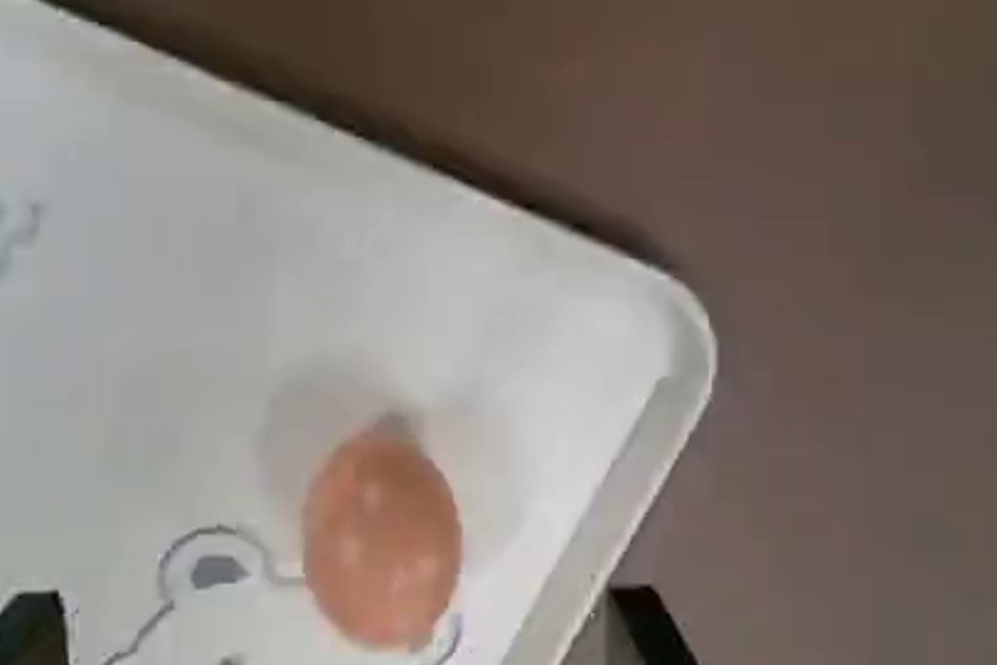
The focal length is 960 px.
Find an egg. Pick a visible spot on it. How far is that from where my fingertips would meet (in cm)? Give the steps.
Where the fingertips would meet: at (344, 597), depth ≈ 15.6 cm
Egg: at (380, 518), depth ≈ 24.0 cm
Forward = object depth - fingertip depth = 24.0 - 15.6 = 8.4 cm
Right of the fingertips ≈ 0.4 cm
Down from the fingertips ≈ 1.0 cm
Straight-line distance = sqrt(forward^2 + right^2 + down^2) = sqrt(8.4^2 + 0.4^2 + 1.0^2) = 8.5 cm
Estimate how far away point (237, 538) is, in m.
0.269
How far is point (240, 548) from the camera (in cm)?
27.0
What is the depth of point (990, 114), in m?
0.266
